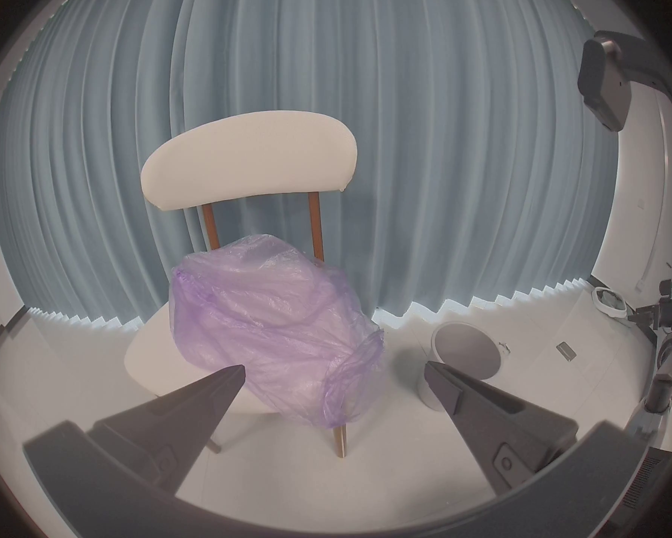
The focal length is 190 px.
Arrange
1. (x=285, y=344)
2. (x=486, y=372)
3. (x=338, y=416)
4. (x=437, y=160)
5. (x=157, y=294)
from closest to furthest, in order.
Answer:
(x=338, y=416) < (x=285, y=344) < (x=486, y=372) < (x=437, y=160) < (x=157, y=294)

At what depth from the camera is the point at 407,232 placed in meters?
0.679

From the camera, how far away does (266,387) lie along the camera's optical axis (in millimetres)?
186

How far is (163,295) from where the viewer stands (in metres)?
0.741

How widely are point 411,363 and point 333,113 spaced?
0.900 m

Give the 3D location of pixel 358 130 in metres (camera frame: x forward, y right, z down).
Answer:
(0.514, 0.069, -0.422)

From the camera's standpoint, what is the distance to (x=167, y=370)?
0.659 feet

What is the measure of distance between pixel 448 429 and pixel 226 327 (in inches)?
26.41

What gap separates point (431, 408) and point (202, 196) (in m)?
0.880

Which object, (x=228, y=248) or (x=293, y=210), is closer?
(x=228, y=248)

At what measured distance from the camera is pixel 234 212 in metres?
0.575

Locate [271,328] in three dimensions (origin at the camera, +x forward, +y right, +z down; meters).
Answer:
(0.250, -0.088, 0.081)

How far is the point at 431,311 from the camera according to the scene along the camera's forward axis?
2.865 feet

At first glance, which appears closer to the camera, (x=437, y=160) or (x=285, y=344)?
(x=285, y=344)

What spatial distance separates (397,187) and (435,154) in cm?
17.5

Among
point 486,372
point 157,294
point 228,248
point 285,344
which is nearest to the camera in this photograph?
point 285,344

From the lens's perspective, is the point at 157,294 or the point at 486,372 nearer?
the point at 486,372

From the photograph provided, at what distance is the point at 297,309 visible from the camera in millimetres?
286

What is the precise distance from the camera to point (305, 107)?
452 mm

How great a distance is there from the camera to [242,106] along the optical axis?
0.399 metres

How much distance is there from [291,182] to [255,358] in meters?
0.340

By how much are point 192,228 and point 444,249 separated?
96.4 cm

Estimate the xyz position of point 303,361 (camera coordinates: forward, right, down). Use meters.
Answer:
(0.214, -0.038, 0.110)
